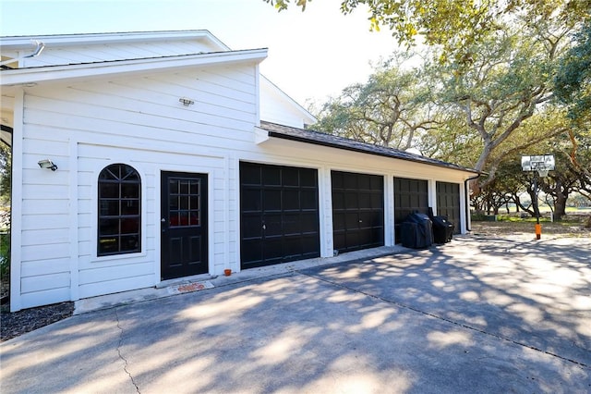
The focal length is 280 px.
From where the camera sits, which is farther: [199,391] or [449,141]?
[449,141]

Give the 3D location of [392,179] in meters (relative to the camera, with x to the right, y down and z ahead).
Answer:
(3.04, -0.53, 8.74)

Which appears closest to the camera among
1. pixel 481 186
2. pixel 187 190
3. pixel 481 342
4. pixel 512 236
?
pixel 481 342

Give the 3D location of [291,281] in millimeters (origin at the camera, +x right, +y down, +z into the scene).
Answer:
(-74, 1507, 4992)

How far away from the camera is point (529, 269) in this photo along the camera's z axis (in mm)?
5551

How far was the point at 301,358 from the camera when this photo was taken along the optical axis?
2525mm

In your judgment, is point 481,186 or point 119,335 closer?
point 119,335

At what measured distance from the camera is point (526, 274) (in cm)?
521

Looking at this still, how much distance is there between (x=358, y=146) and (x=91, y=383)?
735 centimetres

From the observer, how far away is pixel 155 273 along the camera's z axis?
15.0 ft

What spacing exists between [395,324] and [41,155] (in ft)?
16.6

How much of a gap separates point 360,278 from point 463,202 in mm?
9433

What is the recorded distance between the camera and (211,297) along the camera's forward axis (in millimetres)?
4176

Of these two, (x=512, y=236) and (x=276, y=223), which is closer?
(x=276, y=223)

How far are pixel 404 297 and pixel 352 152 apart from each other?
12.9ft

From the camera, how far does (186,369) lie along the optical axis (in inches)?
92.8

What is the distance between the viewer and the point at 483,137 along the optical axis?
50.8 ft

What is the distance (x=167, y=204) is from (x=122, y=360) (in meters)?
2.66

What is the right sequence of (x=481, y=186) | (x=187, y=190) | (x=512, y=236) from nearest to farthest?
(x=187, y=190) → (x=512, y=236) → (x=481, y=186)

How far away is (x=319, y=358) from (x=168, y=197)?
3580mm

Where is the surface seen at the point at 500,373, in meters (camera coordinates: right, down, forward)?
(1.66, 1.42, 2.26)

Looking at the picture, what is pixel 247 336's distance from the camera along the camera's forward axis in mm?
2949

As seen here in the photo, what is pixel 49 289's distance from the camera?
3791mm
